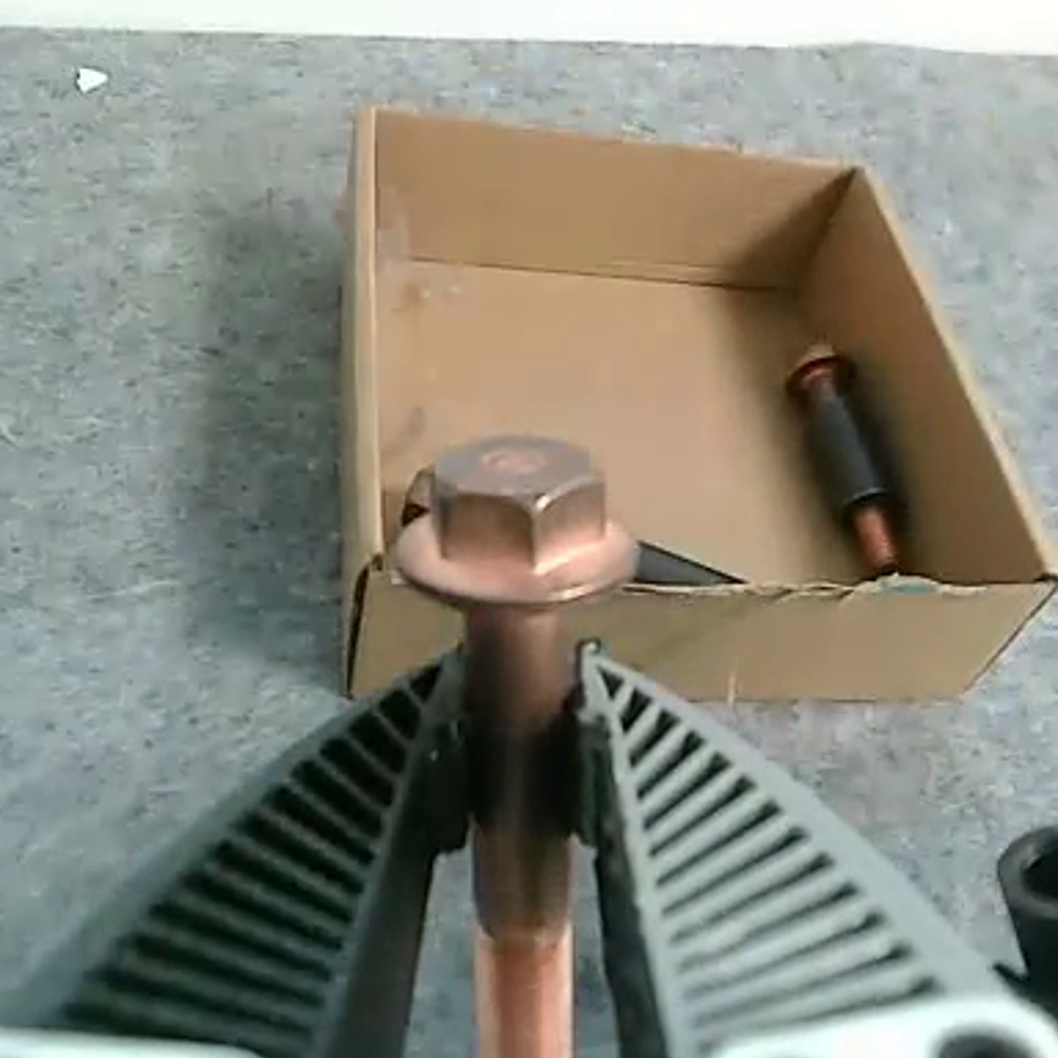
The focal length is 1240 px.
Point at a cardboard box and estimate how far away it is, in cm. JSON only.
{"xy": [607, 296], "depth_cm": 38.5}
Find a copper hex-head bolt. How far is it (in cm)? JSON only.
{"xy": [516, 538], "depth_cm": 11.1}
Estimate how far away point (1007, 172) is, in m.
0.50
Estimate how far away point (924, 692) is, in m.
0.30
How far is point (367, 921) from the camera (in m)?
0.09
